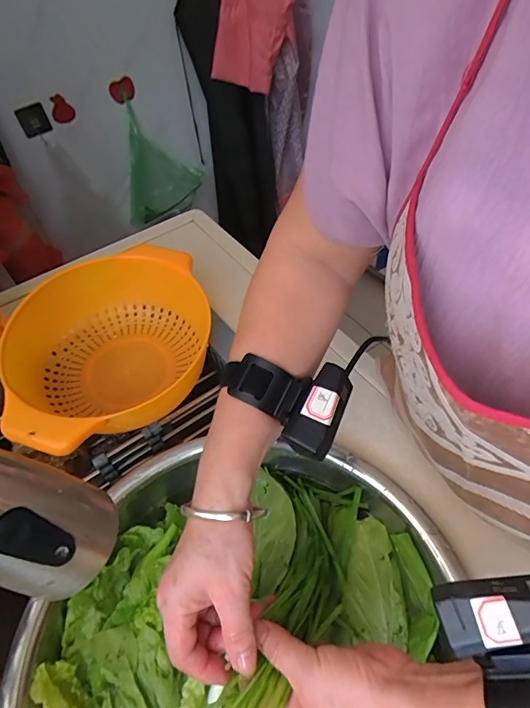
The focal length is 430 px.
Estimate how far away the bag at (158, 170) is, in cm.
128.4
